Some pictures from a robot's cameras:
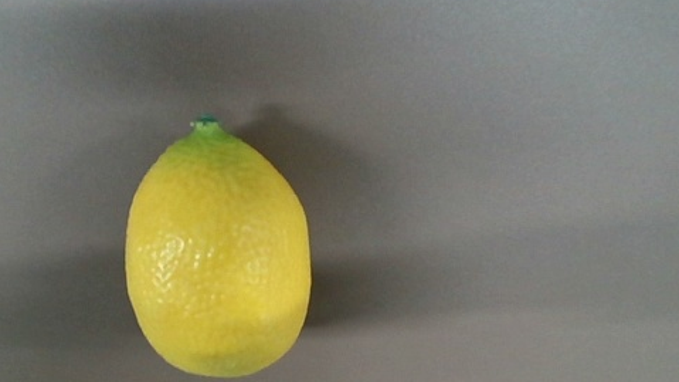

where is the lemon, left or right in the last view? left
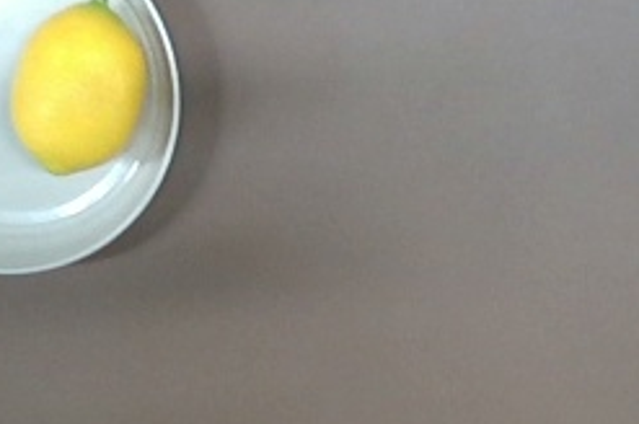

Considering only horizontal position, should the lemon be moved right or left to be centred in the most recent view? right
